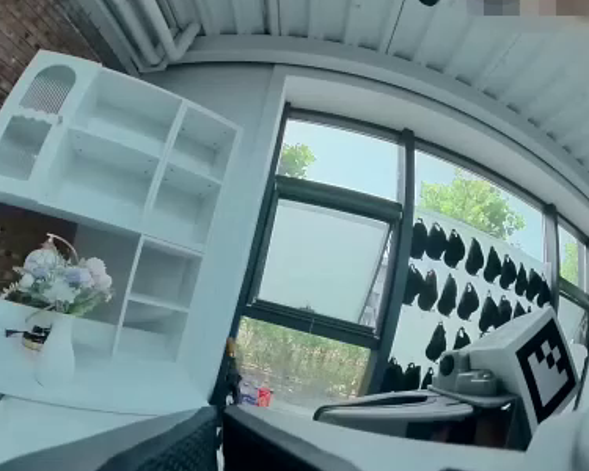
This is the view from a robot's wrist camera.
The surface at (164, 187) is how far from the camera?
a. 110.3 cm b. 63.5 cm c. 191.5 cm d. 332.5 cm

a

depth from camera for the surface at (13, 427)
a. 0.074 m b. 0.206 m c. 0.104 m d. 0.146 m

d

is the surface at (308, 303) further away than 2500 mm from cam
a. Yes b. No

b

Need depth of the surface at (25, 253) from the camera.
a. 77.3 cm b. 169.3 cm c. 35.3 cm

a

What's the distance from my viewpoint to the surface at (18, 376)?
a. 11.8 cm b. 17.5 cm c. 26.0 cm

c

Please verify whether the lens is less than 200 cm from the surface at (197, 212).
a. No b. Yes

b

